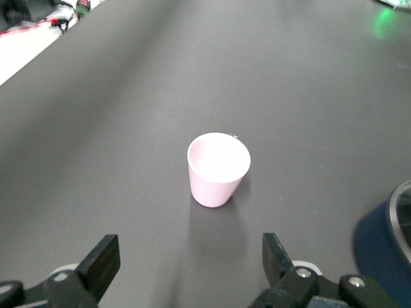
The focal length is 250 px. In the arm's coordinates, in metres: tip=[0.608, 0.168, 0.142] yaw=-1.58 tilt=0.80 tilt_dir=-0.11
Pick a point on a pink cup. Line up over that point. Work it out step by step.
Pink cup: pixel (219, 169)
Spot straight below the gripper: (186, 295)
Error right in the picture ≈ 0.039 m
Error up in the picture ≈ 0.151 m
Picture right, in the arm's axes = (cos(yaw), sin(yaw)) = (cos(-1.58), sin(-1.58)) = (-0.009, -1.000)
Picture up, in the arm's axes = (-sin(yaw), cos(yaw)) = (1.000, -0.009)
Move = error right * picture right + error up * picture up = 0.039 * (-0.009, -1.000) + 0.151 * (1.000, -0.009) = (0.151, -0.040) m
New position = tip + move = (0.608, 0.168) + (0.151, -0.040) = (0.759, 0.128) m
Distance to move = sqrt(0.151^2 + (-0.040)^2) = 0.156 m
Lined up before the move (within 0.02 m)? 0.156 >= 0.02, so no
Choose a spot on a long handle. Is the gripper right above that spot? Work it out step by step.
Long handle: pixel (385, 249)
Spot straight below the gripper: (186, 295)
Error right in the picture ≈ 0.221 m
Error up in the picture ≈ 0.038 m
Picture right, in the arm's axes = (cos(yaw), sin(yaw)) = (cos(-1.58), sin(-1.58)) = (-0.009, -1.000)
Picture up, in the arm's axes = (-sin(yaw), cos(yaw)) = (1.000, -0.009)
Move = error right * picture right + error up * picture up = 0.221 * (-0.009, -1.000) + 0.038 * (1.000, -0.009) = (0.036, -0.221) m
New position = tip + move = (0.608, 0.168) + (0.036, -0.221) = (0.644, -0.053) m
Distance to move = sqrt(0.036^2 + (-0.221)^2) = 0.224 m
Lined up (within 0.02 m)? 0.224 >= 0.02, so no
